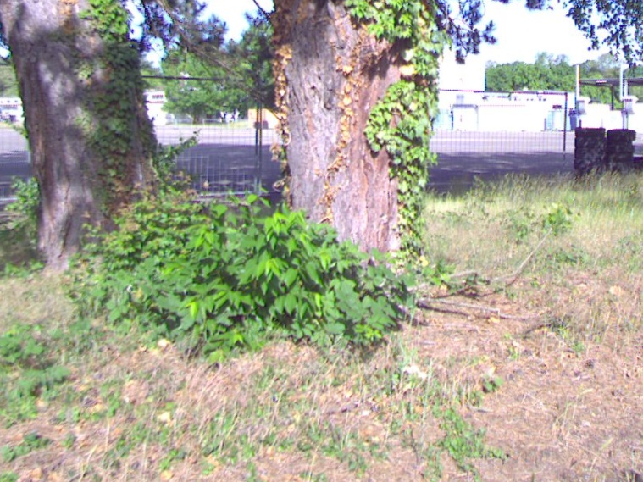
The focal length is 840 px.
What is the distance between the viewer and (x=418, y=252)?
671cm

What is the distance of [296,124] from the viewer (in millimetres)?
4773

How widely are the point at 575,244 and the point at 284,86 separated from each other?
11.5ft

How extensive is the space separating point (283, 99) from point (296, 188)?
19.6 inches

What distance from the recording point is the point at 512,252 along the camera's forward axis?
6446mm

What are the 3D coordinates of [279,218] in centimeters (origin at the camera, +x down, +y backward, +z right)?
(-10, -404, -19)

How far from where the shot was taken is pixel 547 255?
6752mm

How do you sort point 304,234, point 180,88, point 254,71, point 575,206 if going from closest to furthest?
1. point 304,234
2. point 254,71
3. point 575,206
4. point 180,88

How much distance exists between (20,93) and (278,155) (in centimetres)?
208

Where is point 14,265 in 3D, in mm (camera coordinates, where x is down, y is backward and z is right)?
(159, -6903, -2360)

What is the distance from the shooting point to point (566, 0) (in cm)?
1244

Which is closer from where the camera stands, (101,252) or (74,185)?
(101,252)

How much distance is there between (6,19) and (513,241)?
4429mm

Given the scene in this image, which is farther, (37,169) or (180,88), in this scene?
(180,88)

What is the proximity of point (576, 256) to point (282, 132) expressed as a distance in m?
2.97

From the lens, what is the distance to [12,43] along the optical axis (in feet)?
19.6

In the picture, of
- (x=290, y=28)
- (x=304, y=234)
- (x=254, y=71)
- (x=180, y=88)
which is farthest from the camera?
(x=180, y=88)

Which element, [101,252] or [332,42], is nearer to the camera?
[332,42]

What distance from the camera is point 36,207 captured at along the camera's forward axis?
6140mm

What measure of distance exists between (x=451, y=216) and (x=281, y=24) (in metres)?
4.48

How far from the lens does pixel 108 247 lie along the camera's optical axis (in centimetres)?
481

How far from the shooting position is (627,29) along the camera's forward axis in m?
12.9

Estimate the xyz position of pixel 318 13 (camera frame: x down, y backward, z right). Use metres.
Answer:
(-1.23, -4.64, -0.01)
